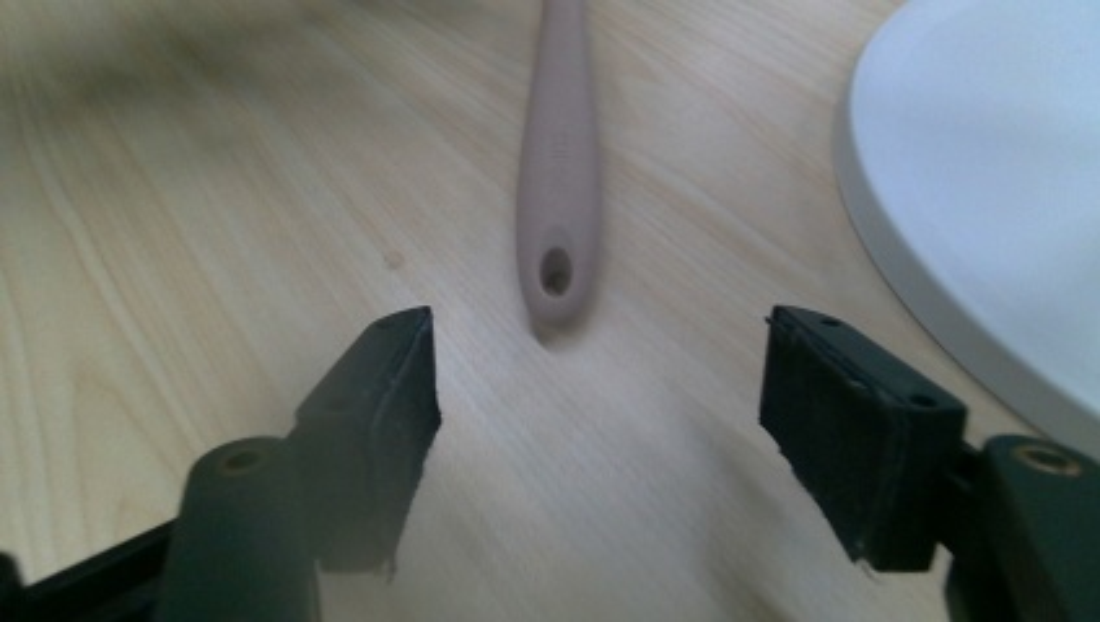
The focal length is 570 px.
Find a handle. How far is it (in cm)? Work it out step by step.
Pixel: (559, 200)
Edge pixels: (522, 161), (597, 161)
Size in pixels = 597 − 522 = 75 px
Physical size ≈ 2.1 cm
Distance from the camera = focal length × physical size ÷ size in pixels = 570 × 2.1 ÷ 75 = 16.0 cm
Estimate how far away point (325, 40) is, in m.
0.211
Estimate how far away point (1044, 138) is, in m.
0.149
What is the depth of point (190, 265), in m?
0.155
